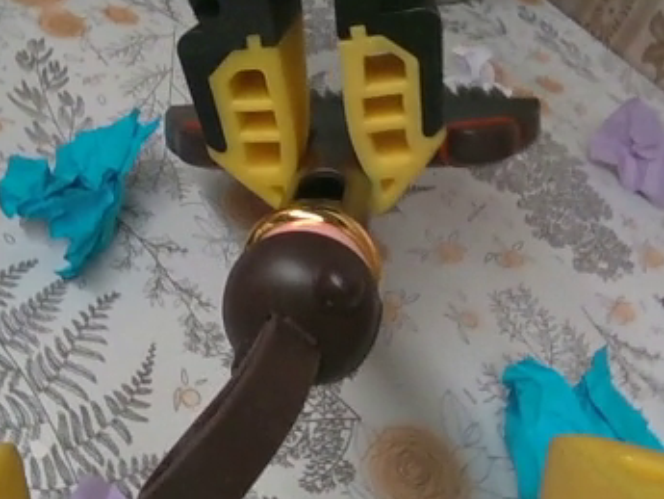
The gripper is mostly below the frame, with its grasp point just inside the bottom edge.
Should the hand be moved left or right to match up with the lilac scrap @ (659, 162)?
right

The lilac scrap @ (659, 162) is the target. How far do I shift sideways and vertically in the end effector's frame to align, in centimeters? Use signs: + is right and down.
23.2, 10.4

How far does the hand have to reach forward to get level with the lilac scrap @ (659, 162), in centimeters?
34.4

